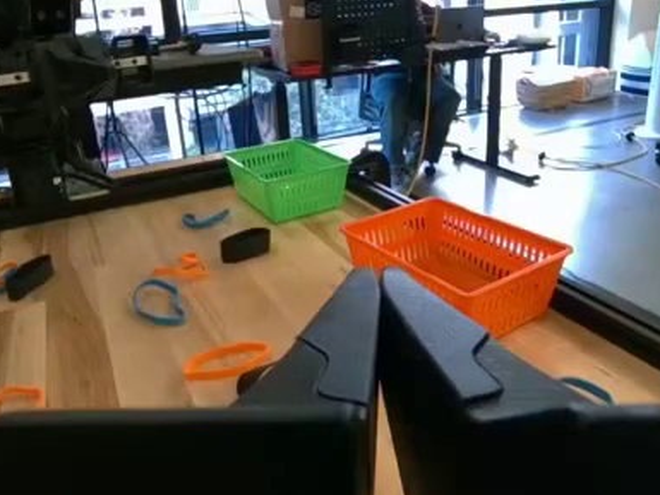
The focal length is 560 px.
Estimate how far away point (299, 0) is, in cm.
238.1
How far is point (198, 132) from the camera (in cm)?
347.3
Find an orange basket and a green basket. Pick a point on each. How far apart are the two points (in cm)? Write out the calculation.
Orange basket: pixel (484, 262), depth ~ 46.6 cm
Green basket: pixel (278, 161), depth ~ 76.3 cm
Offset across the image ~ 22.4 cm
Depth offset = 76.3 - 46.6 = 29.7 cm
Straight-line distance = sqrt(offset across the image**2 + depth offset**2) = sqrt(22.4**2 + 29.7**2) = 37.2 cm
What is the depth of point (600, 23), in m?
4.63
